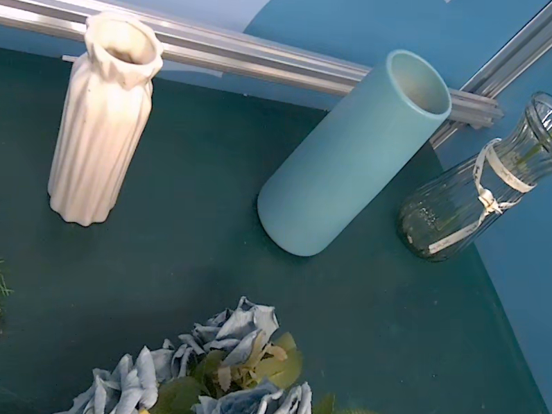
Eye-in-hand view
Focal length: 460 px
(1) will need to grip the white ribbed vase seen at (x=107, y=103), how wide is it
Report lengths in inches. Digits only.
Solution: 2.1
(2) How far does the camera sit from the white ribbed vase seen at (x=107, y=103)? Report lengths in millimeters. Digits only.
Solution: 304
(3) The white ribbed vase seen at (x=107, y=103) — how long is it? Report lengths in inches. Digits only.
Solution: 6.7
